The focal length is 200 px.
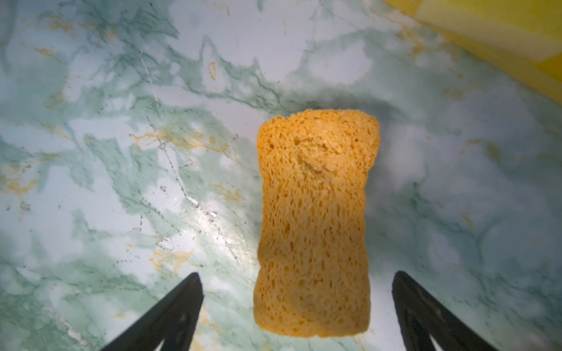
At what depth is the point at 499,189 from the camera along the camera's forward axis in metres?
0.123

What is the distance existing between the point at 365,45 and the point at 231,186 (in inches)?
4.96

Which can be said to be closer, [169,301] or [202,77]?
[169,301]

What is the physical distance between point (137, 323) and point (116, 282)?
0.119 meters

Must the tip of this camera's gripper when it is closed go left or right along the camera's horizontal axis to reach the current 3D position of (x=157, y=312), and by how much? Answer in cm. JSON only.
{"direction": "left", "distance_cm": 4.9}

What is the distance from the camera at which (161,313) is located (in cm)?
7.1

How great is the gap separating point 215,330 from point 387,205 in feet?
0.482

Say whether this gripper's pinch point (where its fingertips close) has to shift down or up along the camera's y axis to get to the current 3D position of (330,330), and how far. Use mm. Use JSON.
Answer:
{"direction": "down", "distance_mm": 24}

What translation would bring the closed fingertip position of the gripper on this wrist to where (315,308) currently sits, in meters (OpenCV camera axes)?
(0.012, 0.013, 0.003)

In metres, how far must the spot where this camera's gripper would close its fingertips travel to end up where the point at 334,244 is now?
0.027

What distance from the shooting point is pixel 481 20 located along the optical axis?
0.323ft

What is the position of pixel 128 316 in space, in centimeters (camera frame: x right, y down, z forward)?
(-12.3, 10.1, 14.8)

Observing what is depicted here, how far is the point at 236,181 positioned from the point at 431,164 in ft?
0.424

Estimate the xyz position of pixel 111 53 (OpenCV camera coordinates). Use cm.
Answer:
(-13.4, -8.2, 14.6)

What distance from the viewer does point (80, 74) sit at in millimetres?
149

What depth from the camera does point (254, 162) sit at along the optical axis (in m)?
0.137

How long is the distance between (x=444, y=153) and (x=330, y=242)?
0.093 meters

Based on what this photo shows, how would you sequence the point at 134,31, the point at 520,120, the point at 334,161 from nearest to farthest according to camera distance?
the point at 334,161 < the point at 520,120 < the point at 134,31

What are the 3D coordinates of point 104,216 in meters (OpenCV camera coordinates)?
(-0.142, 0.032, 0.149)

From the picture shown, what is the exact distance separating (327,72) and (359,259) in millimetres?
109

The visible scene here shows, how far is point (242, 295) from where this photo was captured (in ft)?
0.458

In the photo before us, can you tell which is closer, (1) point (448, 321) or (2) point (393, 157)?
(1) point (448, 321)

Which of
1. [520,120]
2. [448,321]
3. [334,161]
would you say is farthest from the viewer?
[520,120]

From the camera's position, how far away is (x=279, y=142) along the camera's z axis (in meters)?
0.104

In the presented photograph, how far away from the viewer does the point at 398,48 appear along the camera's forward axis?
127mm

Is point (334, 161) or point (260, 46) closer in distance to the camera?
point (334, 161)

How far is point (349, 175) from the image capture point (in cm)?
10.0
